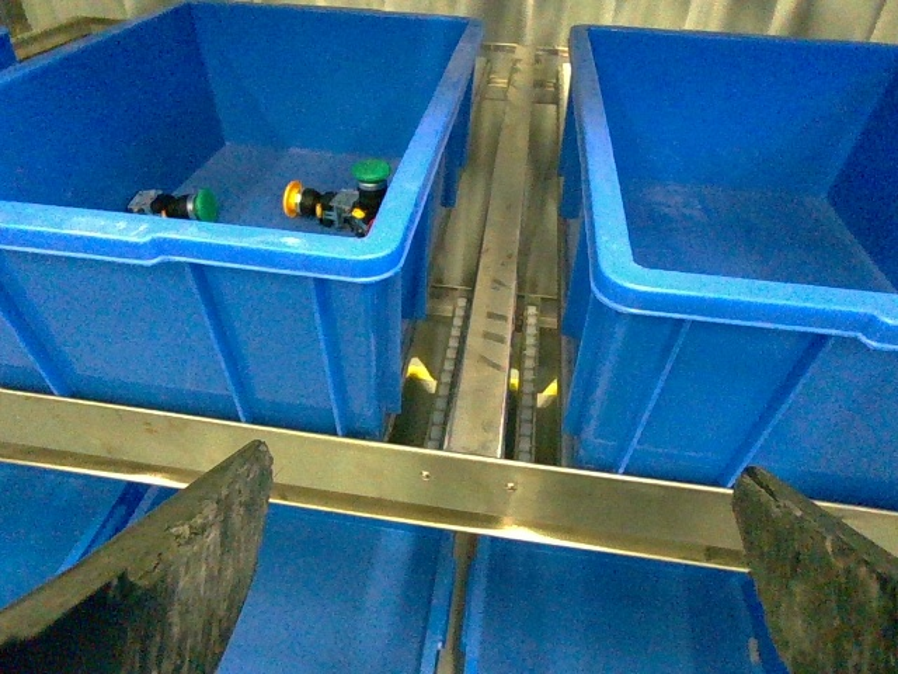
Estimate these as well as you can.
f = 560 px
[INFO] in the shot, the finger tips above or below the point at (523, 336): below
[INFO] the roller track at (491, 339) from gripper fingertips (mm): 326
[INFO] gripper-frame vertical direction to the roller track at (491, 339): down
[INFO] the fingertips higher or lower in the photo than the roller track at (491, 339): lower
